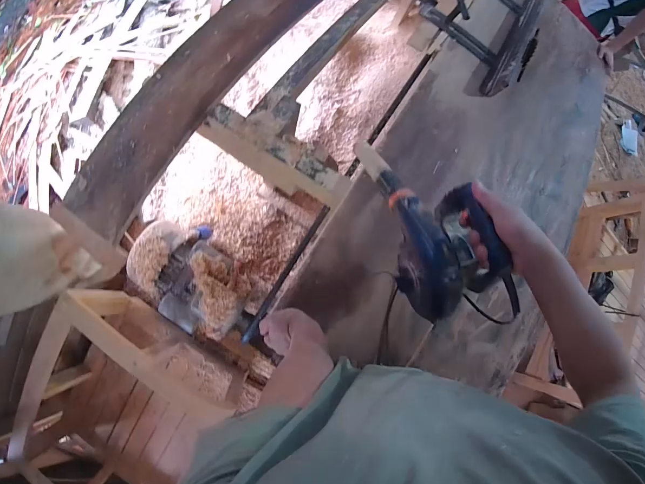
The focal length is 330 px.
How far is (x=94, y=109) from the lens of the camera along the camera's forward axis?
1165 mm

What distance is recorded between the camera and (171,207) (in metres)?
1.19

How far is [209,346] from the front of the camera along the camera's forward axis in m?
1.22

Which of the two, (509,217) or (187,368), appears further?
(187,368)

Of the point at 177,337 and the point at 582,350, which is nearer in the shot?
the point at 582,350

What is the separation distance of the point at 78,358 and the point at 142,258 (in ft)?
1.73

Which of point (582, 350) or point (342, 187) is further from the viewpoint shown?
point (342, 187)

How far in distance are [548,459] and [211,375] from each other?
3.613 ft

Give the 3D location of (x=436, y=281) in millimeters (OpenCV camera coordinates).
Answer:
(156, 54, 436)

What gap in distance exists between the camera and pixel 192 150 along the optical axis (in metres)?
1.25

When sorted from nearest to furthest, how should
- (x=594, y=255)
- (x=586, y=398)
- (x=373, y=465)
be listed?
(x=373, y=465) → (x=586, y=398) → (x=594, y=255)

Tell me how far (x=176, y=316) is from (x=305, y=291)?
534 mm

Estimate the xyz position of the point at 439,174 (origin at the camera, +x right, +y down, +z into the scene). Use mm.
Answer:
(255, -147, 688)

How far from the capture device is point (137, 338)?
1.06 meters

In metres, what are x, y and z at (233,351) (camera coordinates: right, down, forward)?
(-0.335, 0.408, 1.164)

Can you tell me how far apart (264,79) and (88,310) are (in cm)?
117.0

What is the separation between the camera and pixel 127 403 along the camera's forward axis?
102.7cm

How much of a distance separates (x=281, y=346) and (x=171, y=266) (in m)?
0.53

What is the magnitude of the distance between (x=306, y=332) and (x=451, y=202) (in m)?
0.32

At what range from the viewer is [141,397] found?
3.384 ft

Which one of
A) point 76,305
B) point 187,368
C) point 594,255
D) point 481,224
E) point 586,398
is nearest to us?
point 586,398

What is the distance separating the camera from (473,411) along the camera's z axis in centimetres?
29.0

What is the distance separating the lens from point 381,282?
65.3 centimetres
